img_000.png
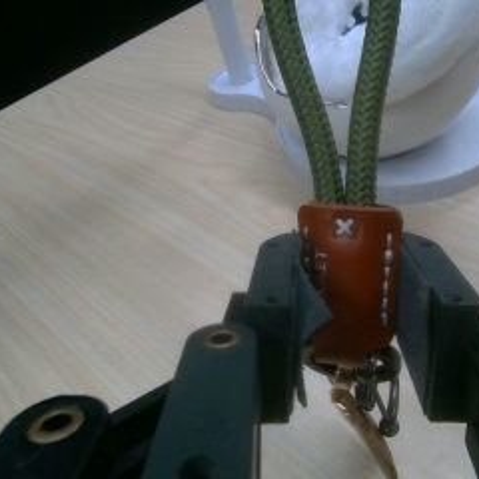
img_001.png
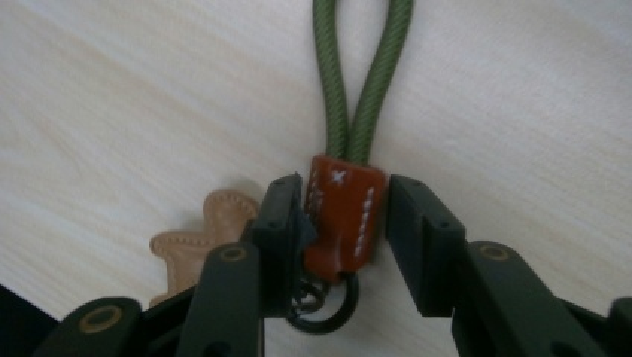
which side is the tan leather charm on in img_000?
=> Right.
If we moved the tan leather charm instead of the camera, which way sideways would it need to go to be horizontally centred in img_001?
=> Right.
